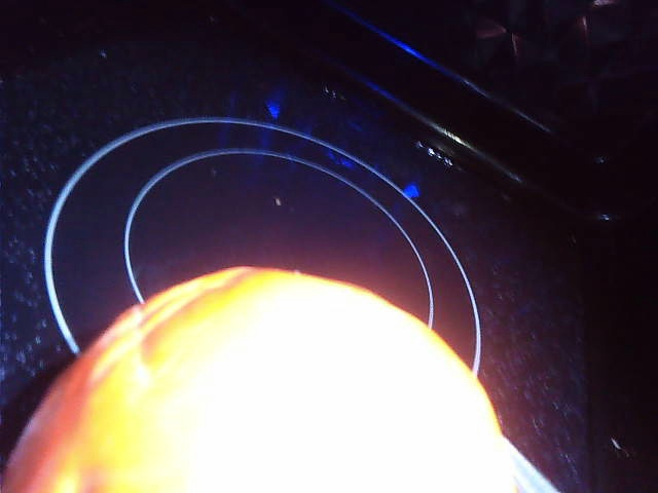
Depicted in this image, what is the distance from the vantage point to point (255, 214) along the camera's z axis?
17.5 centimetres

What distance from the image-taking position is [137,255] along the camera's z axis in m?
0.142

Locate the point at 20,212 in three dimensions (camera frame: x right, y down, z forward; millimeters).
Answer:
(-91, -9, 135)

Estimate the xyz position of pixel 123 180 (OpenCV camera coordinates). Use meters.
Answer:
(-0.072, -0.022, 0.160)

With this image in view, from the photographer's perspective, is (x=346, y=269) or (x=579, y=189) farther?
(x=579, y=189)

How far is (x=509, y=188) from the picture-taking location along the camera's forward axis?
28.1cm

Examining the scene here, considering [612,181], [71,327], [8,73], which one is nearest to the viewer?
[71,327]

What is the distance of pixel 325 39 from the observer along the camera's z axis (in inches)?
11.41

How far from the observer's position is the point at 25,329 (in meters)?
0.115

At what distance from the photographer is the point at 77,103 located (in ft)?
0.573

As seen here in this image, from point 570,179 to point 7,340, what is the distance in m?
0.293

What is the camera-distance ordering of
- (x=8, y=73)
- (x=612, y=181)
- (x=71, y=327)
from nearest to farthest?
(x=71, y=327)
(x=8, y=73)
(x=612, y=181)

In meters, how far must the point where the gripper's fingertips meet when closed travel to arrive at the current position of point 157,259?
0.074

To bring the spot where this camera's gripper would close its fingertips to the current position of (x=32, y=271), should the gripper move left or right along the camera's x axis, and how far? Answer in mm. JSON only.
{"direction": "left", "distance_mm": 72}

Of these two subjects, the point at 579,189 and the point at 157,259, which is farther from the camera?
the point at 579,189

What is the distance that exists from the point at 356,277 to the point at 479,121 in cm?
16.9

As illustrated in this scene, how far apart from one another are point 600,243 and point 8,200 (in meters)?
0.283

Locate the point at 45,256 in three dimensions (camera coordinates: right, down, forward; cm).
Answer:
(-8.0, 0.3, 13.0)

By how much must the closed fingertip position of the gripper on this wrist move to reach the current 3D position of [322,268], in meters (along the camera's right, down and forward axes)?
(0.004, -0.028, 0.074)

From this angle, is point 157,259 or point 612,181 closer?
point 157,259

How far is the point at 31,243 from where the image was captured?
0.131 m

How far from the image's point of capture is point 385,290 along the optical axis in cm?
17.6

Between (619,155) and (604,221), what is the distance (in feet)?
0.133

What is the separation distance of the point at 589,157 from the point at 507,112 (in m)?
0.058

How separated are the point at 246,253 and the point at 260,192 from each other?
33 millimetres

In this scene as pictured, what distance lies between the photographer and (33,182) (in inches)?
5.67
